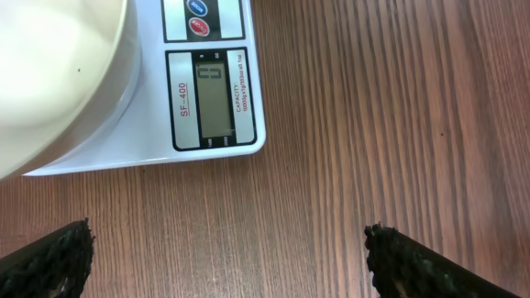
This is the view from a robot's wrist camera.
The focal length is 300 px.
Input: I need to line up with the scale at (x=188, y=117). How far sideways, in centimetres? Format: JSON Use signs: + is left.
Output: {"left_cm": 3.2}
